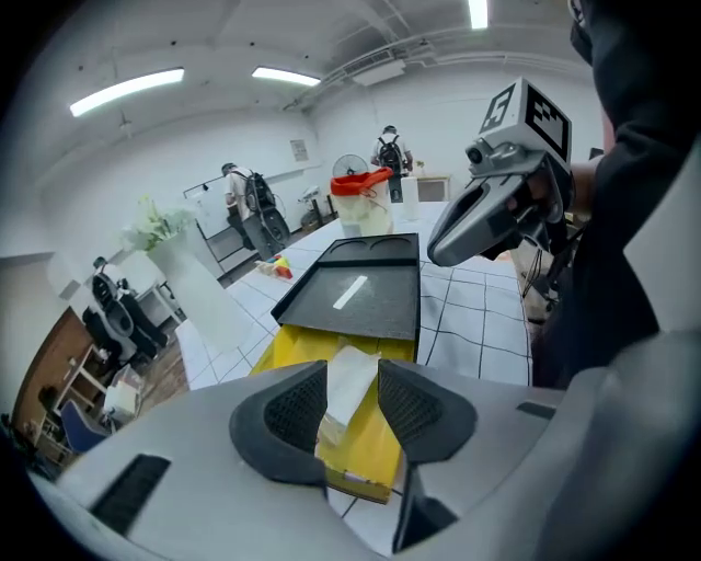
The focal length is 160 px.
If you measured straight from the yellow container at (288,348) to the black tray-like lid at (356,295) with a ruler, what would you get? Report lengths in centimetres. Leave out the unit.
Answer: 14.0
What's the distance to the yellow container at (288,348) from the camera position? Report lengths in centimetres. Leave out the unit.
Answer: 24.5
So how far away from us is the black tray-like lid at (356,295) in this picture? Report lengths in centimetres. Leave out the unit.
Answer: 24.5
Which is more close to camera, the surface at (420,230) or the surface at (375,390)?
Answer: surface at (375,390)
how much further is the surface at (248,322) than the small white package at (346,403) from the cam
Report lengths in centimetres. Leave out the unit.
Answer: 17.2
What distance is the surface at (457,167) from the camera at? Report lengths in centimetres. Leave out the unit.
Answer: 241.7
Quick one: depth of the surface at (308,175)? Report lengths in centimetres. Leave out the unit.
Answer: 383.0
